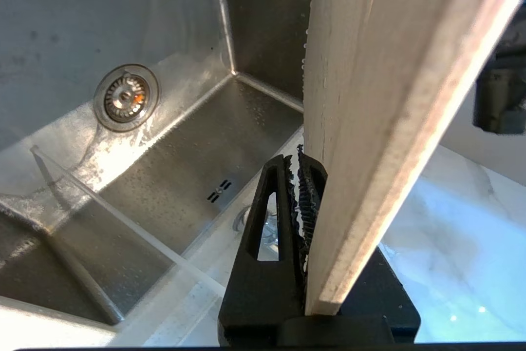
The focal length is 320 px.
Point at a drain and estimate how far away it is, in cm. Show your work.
Pixel: (127, 89)
Opposite edges: (100, 122), (151, 72)
Apparent size = sqrt((151 - 100)**2 + (122 - 72)**2) = 71 px
True size ~ 11.6 cm
Distance from the camera = focal length * true size / apparent size = 320 * 11.6 / 71 = 52.3 cm
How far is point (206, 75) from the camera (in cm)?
62.2
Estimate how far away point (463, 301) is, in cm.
53.3
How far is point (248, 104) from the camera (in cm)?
64.6
